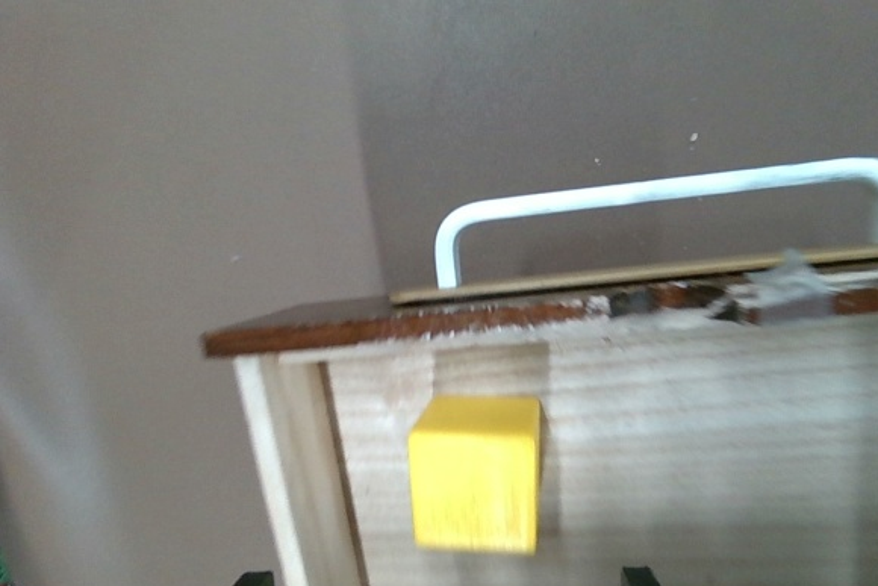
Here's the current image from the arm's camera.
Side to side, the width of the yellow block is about 4.9 cm.
